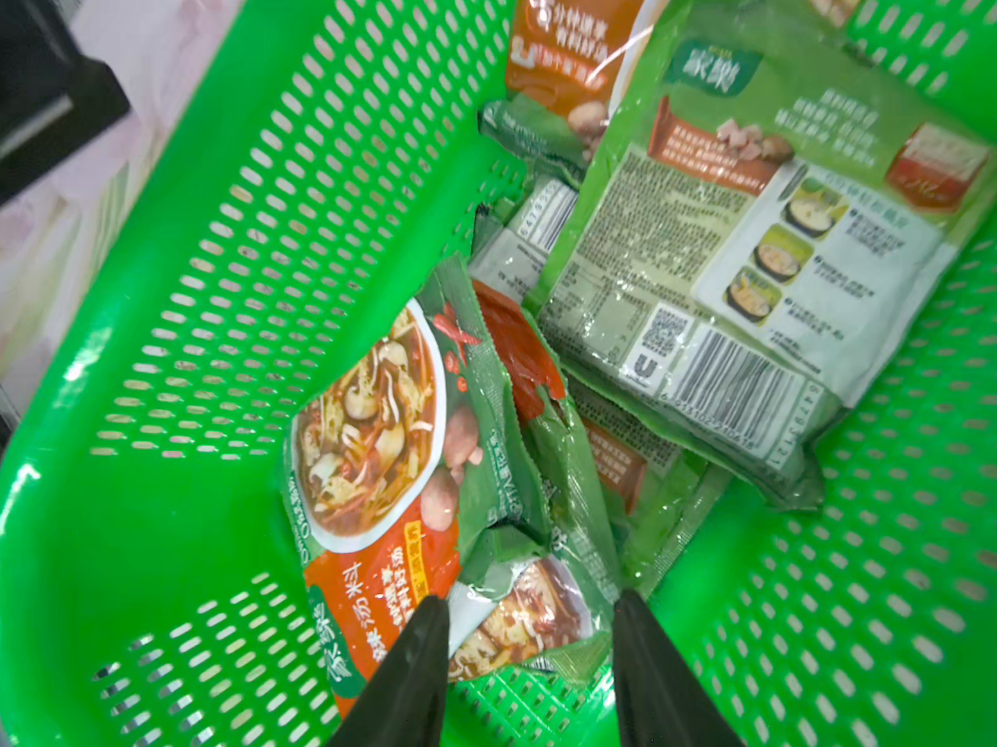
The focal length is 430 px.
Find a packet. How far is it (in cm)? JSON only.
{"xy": [785, 197], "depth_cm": 15.0}
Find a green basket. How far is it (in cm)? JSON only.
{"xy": [926, 622], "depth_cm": 9.2}
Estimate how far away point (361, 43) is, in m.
0.164
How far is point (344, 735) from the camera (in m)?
0.060
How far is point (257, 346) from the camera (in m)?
0.194
